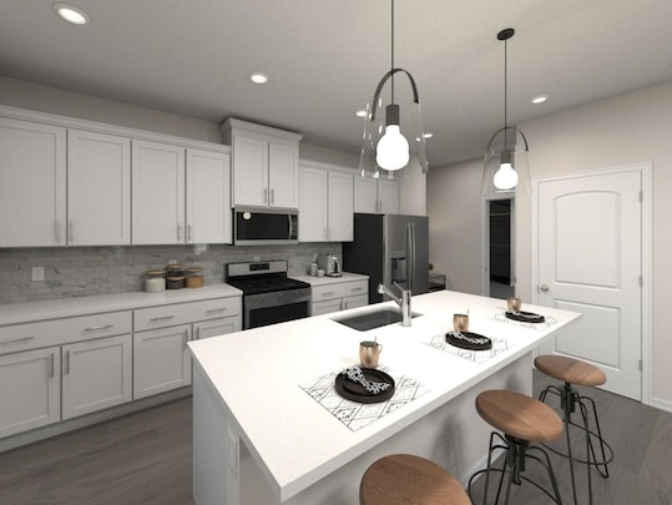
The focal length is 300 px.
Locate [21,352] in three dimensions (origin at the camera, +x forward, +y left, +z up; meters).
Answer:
(2.03, 2.11, -0.66)

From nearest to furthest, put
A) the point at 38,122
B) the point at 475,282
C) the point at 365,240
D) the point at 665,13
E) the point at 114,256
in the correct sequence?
the point at 665,13, the point at 38,122, the point at 114,256, the point at 365,240, the point at 475,282

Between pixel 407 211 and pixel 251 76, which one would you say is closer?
pixel 251 76

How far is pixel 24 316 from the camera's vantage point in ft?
6.65

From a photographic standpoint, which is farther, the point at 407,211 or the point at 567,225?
the point at 407,211

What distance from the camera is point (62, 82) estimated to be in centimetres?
236

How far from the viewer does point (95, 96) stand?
2.62 meters

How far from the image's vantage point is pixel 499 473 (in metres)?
1.98

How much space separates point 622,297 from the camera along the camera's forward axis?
2881 millimetres

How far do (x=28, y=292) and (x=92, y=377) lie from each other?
3.06ft

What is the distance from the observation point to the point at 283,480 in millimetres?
690

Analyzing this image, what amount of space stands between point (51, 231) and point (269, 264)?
79.7 inches

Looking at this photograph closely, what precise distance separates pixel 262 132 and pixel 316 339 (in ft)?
8.27

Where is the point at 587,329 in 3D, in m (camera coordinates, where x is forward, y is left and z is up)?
(3.11, -2.47, -0.74)

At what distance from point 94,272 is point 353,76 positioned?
2.84 metres

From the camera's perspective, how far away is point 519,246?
3505mm

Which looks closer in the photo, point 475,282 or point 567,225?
point 567,225

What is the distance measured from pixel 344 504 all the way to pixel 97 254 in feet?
9.23

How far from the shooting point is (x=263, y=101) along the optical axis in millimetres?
2750

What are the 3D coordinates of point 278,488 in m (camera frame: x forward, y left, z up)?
(0.68, 0.12, -0.50)

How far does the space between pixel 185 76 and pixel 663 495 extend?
4.11 meters

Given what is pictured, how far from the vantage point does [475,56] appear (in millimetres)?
2070

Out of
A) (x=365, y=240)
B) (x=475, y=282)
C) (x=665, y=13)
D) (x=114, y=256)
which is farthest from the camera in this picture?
(x=475, y=282)
